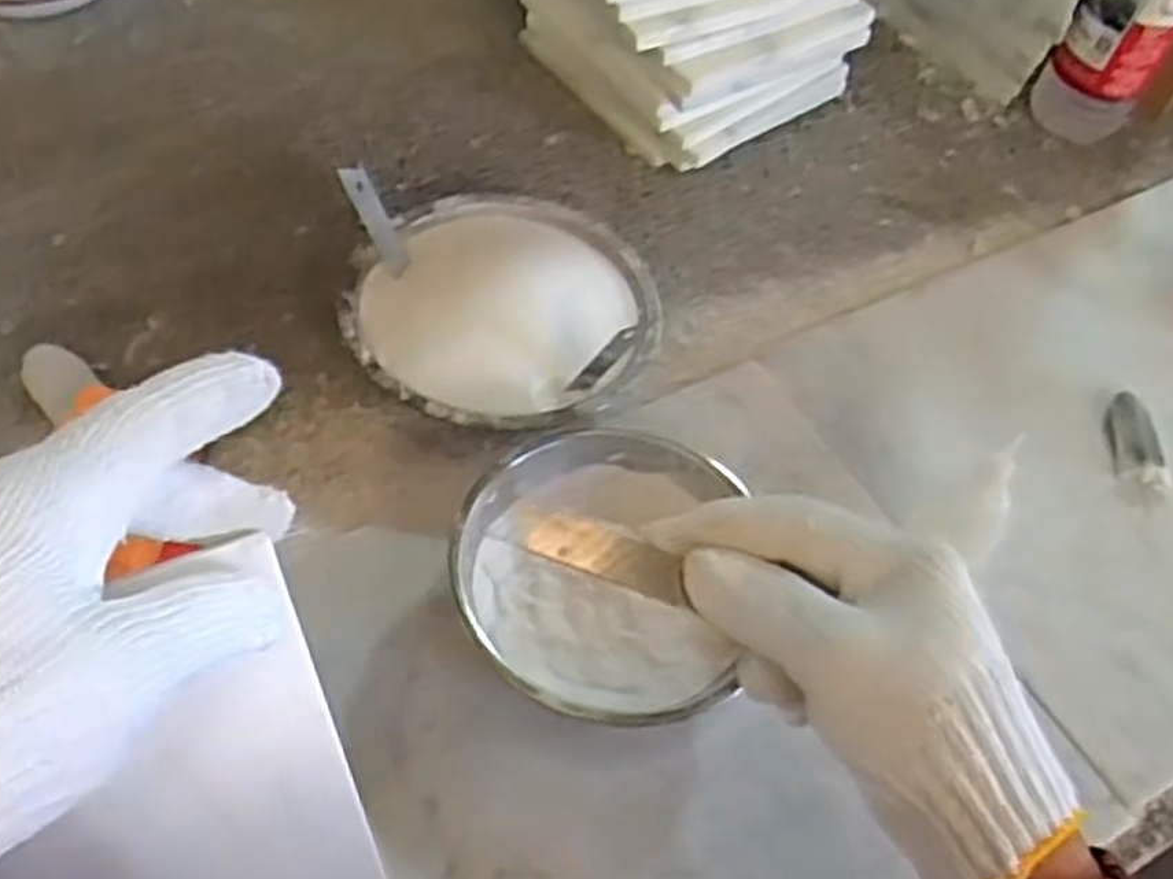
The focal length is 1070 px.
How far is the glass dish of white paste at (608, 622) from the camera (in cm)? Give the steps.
Edge pixels: (468, 497), (746, 495)
Real span ≈ 12.7 cm
Apparent span = √((746 − 468)² + (497 − 495)²) = 278 px
Depth = focal length × real span ÷ apparent span = 1070 × 12.7 ÷ 278 = 48.9 cm
